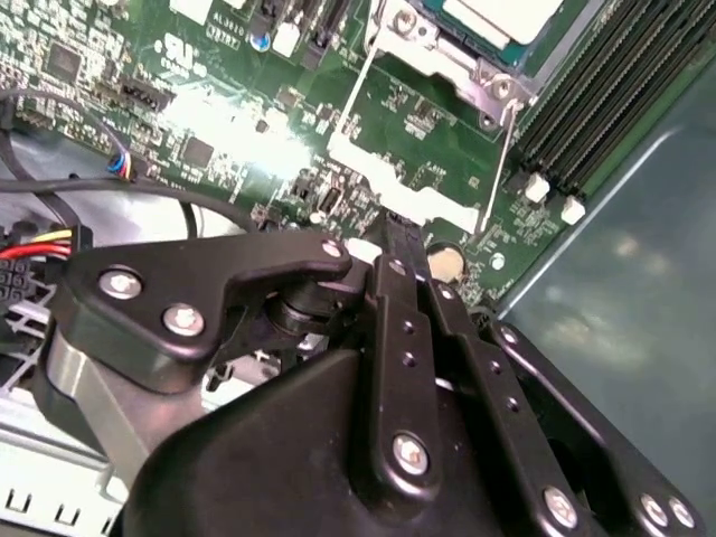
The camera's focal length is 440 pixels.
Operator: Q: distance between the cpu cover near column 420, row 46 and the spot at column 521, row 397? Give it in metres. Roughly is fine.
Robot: ~0.13 metres
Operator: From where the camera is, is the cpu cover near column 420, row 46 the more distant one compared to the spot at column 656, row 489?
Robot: yes
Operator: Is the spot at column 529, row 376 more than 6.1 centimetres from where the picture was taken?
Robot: yes
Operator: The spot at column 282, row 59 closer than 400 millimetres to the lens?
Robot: yes
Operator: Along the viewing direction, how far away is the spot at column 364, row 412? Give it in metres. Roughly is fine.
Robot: 0.07 metres.
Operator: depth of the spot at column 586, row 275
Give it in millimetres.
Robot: Around 188 millimetres.
